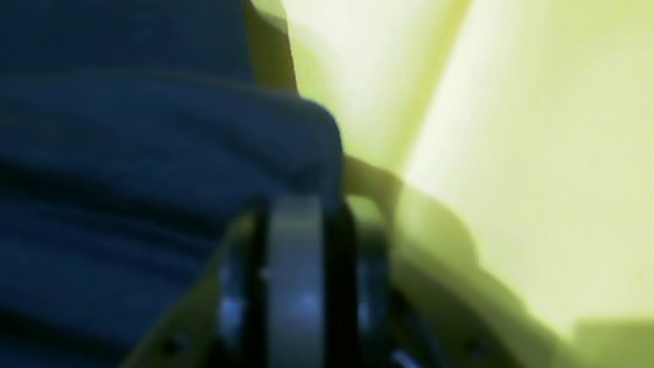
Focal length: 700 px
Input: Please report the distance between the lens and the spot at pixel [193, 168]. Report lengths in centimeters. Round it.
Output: Approx. 18 centimeters.
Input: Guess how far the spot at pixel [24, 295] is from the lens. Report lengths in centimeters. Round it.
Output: Approx. 18 centimeters.
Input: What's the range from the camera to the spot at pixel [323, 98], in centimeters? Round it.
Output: Approx. 21 centimeters.
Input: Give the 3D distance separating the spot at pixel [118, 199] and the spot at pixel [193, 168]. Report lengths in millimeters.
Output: Approx. 21 millimeters.
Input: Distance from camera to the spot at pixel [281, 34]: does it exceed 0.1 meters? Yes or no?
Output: Yes.
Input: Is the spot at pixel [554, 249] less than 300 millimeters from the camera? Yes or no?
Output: Yes.
